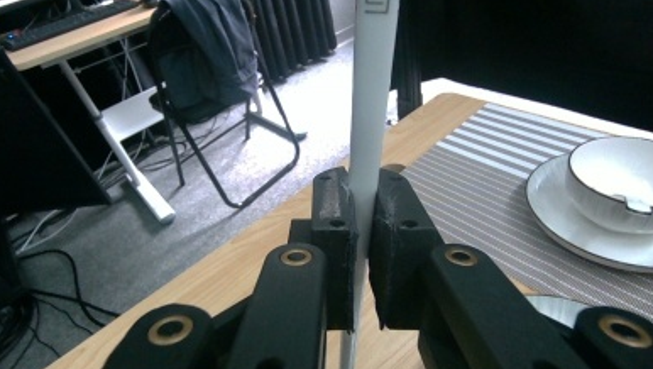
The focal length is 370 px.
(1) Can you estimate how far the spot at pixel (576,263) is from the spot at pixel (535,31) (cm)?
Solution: 119.0 cm
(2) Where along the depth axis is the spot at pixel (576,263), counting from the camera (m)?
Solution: 0.377 m
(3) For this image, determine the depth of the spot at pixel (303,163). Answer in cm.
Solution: 166.0 cm
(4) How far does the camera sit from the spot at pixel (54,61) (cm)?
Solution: 107.3 cm
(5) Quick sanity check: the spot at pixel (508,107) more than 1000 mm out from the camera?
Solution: No
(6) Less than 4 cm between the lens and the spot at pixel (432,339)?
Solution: No
